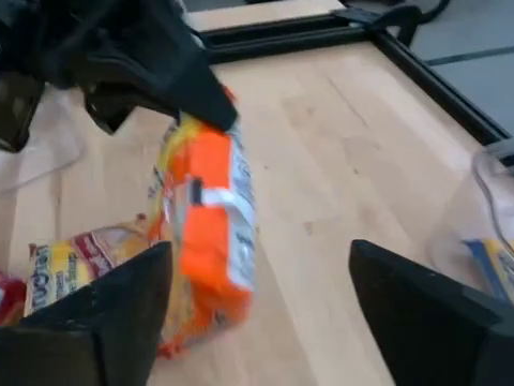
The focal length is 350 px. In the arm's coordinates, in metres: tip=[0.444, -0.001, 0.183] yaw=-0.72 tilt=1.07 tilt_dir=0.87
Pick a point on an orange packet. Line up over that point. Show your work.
Orange packet: at (208, 232)
Going straight down, the gripper lands at: (258, 288)
Gap right in the picture ≈ -0.018 m
Gap up in the picture ≈ 0.019 m
Picture right, in the arm's axes = (cos(yaw), sin(yaw)) = (cos(-0.72), sin(-0.72)) = (0.752, -0.659)
Picture up, in the arm's axes = (-sin(yaw), cos(yaw)) = (0.659, 0.752)
Move = gap right × picture right + gap up × picture up = -0.018 × (0.752, -0.659) + 0.019 × (0.659, 0.752) = (-0.001, 0.026) m
Goal = tip + move = (0.444, -0.001) + (-0.001, 0.026) = (0.443, 0.025) m
Length of the move = √((-0.001)² + 0.026²) = 0.026 m
Lined up before moving (within 0.02 m)? 0.026 ≥ 0.02, so no
